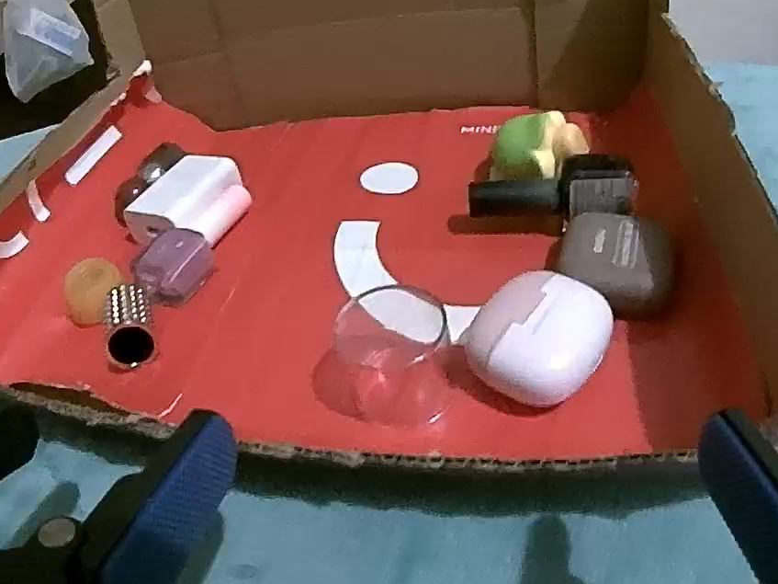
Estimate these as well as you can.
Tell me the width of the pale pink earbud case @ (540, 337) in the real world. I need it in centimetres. ~4.5 cm
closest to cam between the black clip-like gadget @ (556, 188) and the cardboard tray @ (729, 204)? the cardboard tray
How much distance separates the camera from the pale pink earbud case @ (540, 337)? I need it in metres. ~0.185 m
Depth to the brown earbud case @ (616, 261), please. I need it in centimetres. ~21.8 cm
